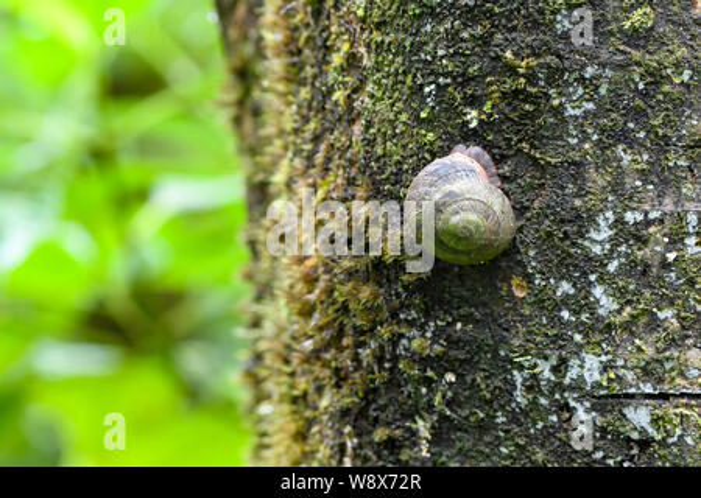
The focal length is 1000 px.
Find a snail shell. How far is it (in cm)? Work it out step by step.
Position in the image: (466, 206)
Edge pixels: (449, 154), (483, 262)
Span in pixels = √((483 - 449)² + (262 - 154)²) = 113 px
Physical span ≈ 3.1 cm
Distance from the camera = focal length · physical span / span in pixels = 1000 · 3.1 / 113 = 27.4 cm
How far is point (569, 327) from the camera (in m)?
0.28
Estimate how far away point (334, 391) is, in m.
0.33
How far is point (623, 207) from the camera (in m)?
0.27
